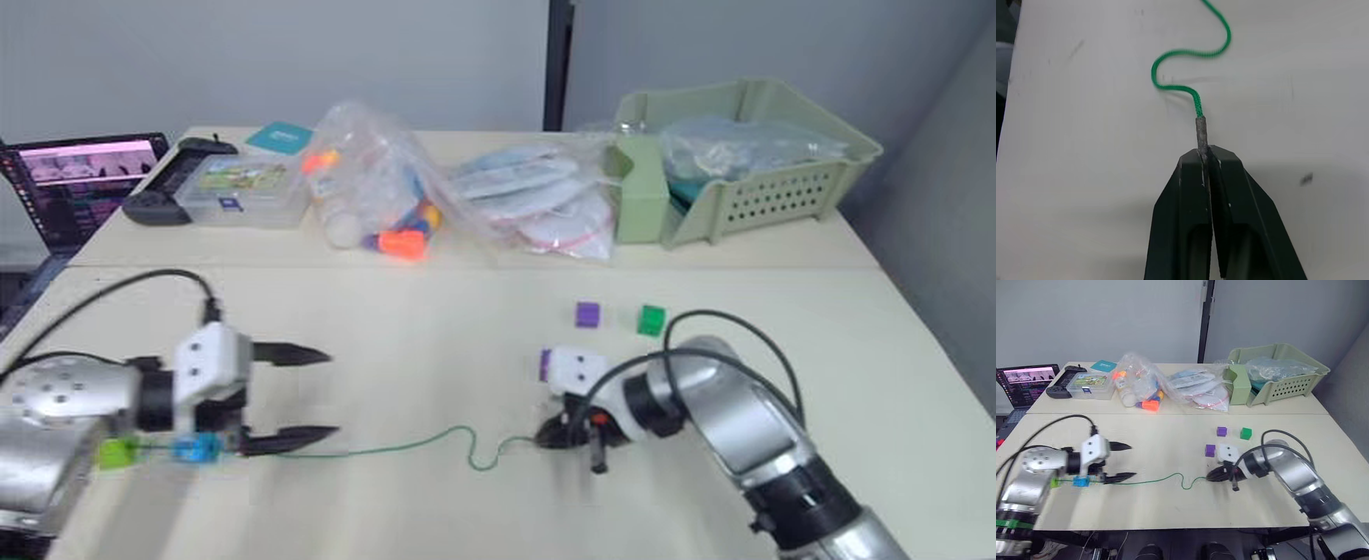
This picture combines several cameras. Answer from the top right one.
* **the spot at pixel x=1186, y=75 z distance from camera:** 13.3 cm
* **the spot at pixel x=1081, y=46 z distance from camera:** 15.0 cm
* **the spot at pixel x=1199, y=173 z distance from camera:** 7.3 cm
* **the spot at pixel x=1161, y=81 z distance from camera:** 13.4 cm
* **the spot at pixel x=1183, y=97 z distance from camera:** 12.9 cm
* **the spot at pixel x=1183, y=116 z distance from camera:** 12.5 cm
